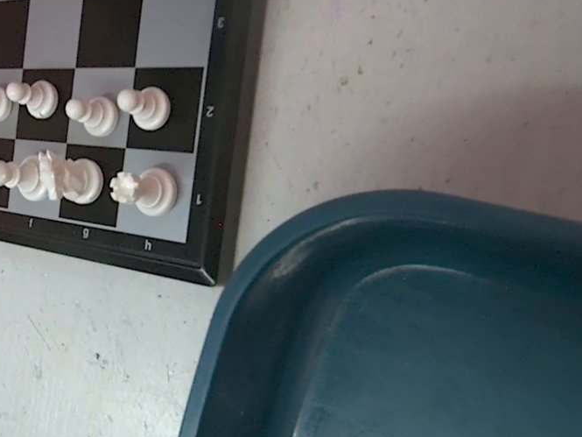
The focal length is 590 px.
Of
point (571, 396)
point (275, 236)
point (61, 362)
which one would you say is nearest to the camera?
point (275, 236)

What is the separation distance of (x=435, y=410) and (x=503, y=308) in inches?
1.47

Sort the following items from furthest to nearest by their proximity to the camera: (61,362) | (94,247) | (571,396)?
(61,362), (94,247), (571,396)

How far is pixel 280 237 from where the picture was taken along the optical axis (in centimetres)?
16.8

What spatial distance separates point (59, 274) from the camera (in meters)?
0.27

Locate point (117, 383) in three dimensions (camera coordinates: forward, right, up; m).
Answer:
(0.256, -0.077, -0.070)

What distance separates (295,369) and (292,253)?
65 millimetres

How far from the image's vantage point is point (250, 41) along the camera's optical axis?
0.23 metres

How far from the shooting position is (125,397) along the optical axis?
25.5 centimetres

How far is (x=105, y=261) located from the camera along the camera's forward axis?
0.793 feet

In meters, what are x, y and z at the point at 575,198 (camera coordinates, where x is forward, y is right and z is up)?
(0.213, 0.079, 0.006)

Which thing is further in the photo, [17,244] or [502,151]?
[17,244]

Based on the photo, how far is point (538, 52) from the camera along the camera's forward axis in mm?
217

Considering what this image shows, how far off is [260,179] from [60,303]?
113mm

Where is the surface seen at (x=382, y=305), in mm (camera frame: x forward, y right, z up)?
(222, 28, -28)

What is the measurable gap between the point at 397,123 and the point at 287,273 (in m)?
0.07

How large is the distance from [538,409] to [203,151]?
0.13m

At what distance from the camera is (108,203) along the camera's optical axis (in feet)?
0.79

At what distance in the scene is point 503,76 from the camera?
219 millimetres

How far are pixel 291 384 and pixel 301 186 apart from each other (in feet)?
0.23

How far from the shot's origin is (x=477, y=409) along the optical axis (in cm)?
21.4

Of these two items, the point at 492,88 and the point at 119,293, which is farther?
the point at 119,293

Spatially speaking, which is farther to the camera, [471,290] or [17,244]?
[17,244]
